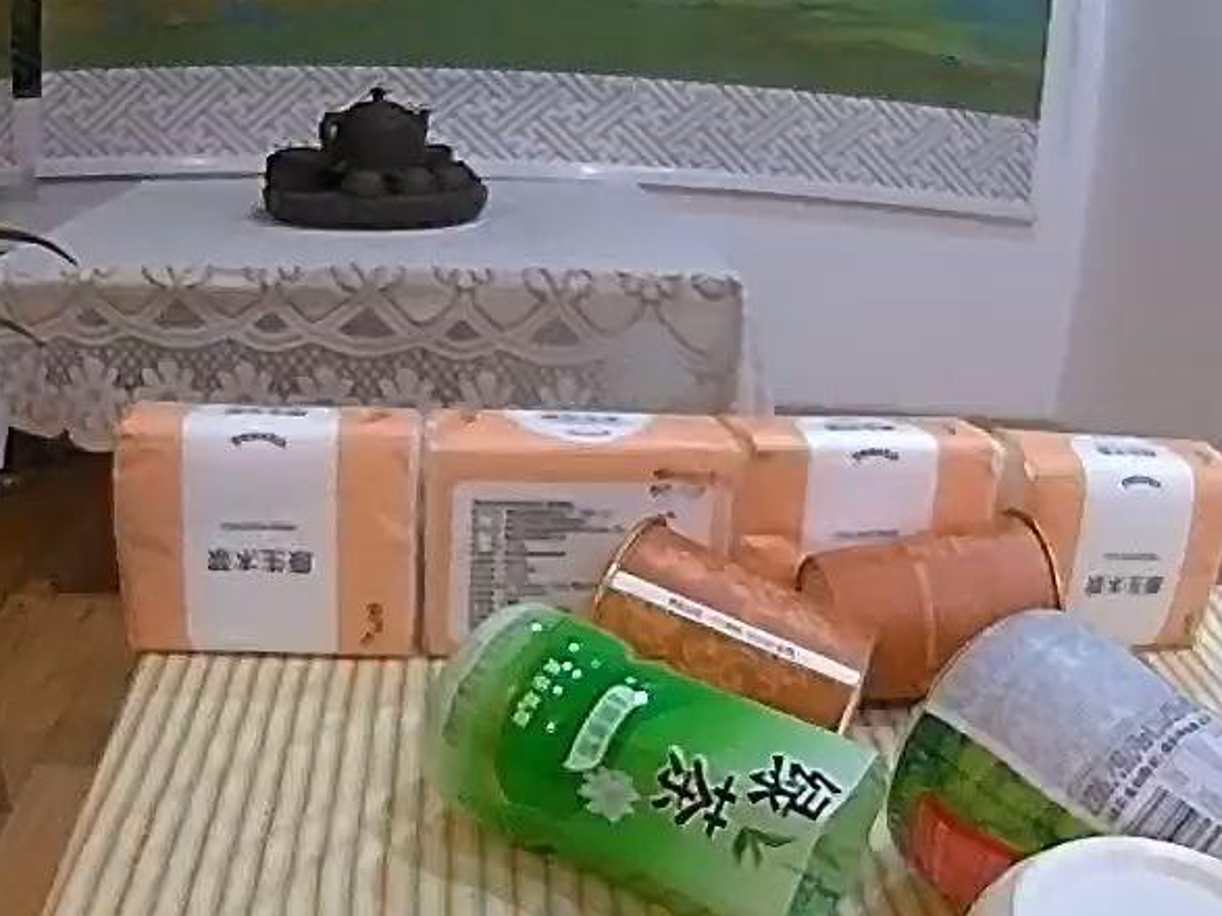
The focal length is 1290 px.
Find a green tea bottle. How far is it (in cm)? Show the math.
Position in the image: (715, 804)
Opposite edges: (603, 875), (691, 679)
Span in the image = sqrt((691 - 603)^2 + (875 - 679)^2) = 215 px
Actual span ≈ 5.7 cm
Depth = focal length * actual span / span in the image = 1290 * 5.7 / 215 = 34.2 cm
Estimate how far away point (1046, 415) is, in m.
1.948
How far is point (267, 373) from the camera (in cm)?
112.4
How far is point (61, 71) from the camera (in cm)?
163.6
